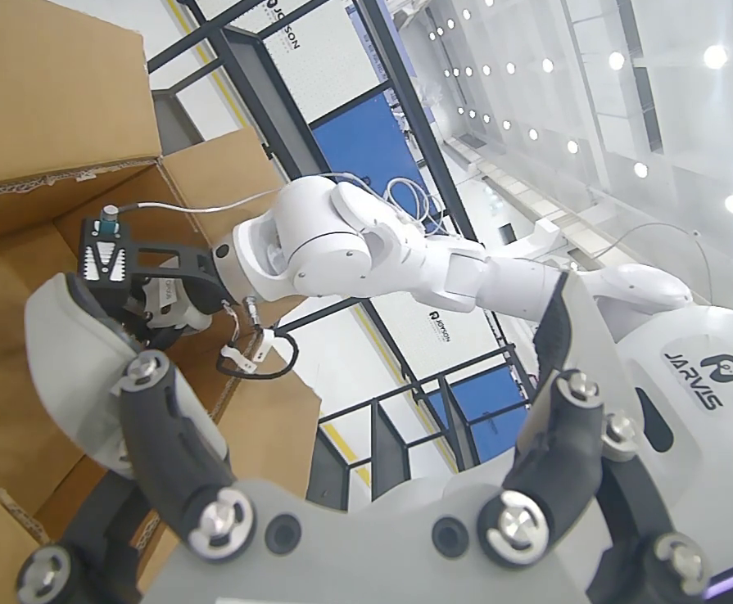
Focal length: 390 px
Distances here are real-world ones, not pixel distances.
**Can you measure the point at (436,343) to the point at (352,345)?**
0.89 m

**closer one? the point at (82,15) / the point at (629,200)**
The point at (82,15)

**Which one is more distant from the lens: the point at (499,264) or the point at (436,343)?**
The point at (436,343)

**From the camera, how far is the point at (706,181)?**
4.55 m

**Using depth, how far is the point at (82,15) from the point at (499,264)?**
0.47 m

